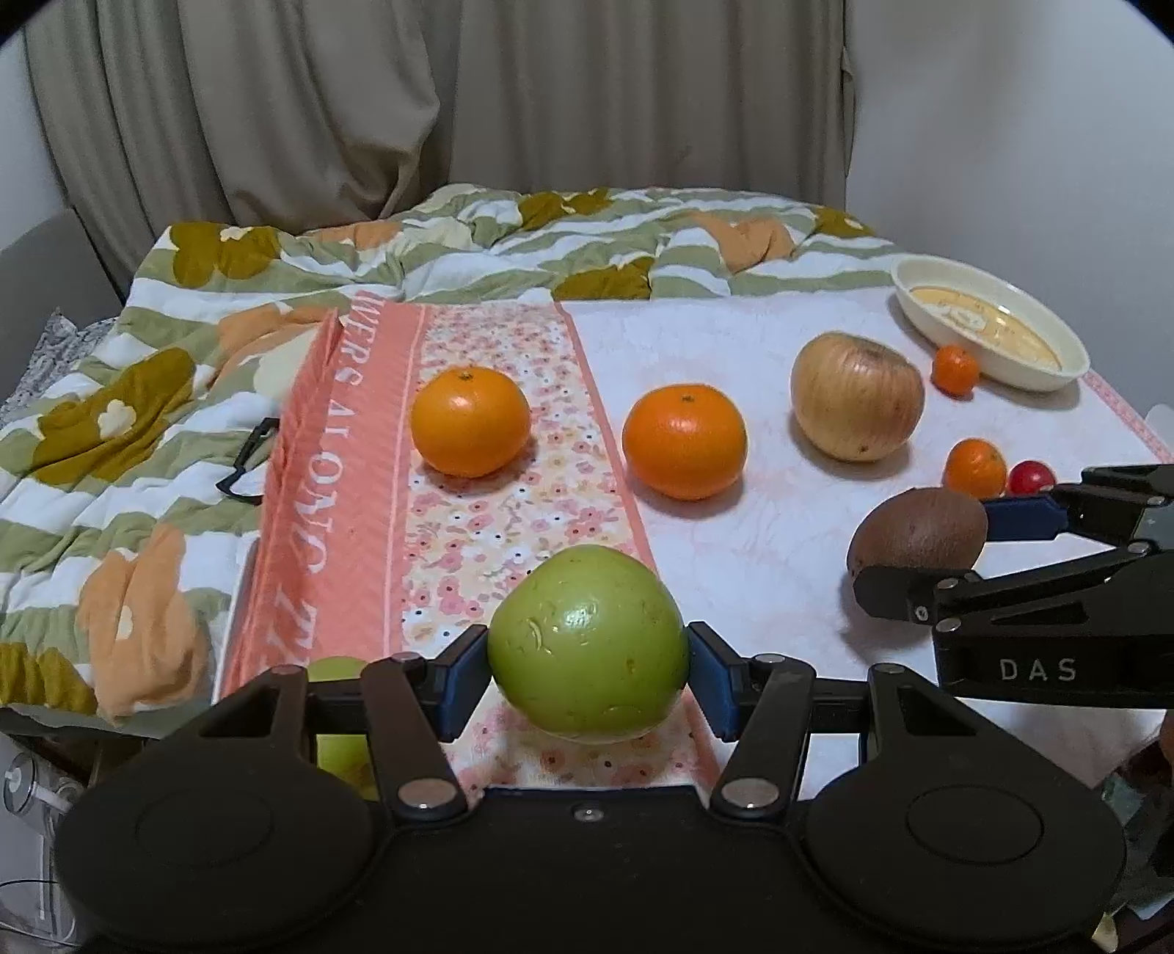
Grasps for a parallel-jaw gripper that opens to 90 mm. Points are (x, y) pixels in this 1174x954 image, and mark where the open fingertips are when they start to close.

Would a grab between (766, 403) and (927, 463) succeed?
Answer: No

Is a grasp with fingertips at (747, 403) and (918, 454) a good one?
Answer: No

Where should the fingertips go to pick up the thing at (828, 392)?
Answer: [[776, 379], [928, 430]]

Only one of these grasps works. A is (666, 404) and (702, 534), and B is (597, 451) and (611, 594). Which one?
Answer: A

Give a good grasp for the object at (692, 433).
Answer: [[595, 480], [764, 446]]

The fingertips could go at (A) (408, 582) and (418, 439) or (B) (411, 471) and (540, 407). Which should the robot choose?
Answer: B

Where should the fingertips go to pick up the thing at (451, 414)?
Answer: [[390, 453], [555, 409]]

